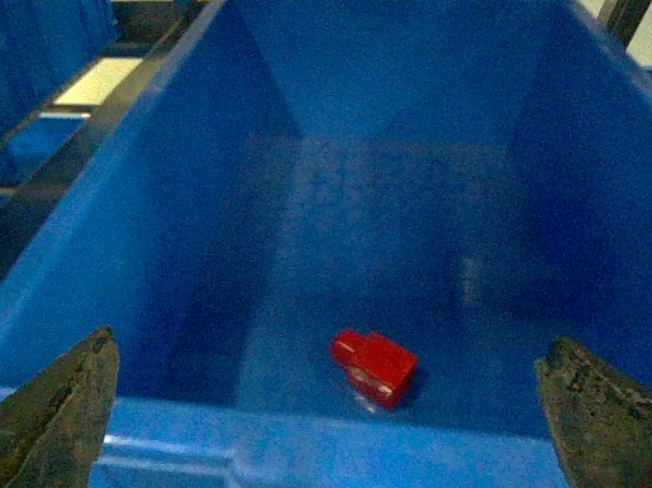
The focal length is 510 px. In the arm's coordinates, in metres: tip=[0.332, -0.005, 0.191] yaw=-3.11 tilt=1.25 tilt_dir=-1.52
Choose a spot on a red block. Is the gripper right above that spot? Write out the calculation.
Red block: pixel (372, 367)
Where the gripper would land: (330, 464)
Error right in the image ≈ 0.033 m
Error up in the image ≈ 0.111 m
Image right, in the arm's axes = (cos(yaw), sin(yaw)) = (cos(-3.11), sin(-3.11)) = (-1.000, -0.032)
Image up, in the arm's axes = (-sin(yaw), cos(yaw)) = (0.032, -1.000)
Move = error right × image right + error up × image up = 0.033 × (-1.000, -0.032) + 0.111 × (0.032, -1.000) = (-0.029, -0.112) m
Target = tip + move = (0.332, -0.005) + (-0.029, -0.112) = (0.303, -0.117) m
Distance to move = √((-0.029)² + (-0.112)²) = 0.116 m
Lined up (within 0.02 m)? 0.116 ≥ 0.02, so no
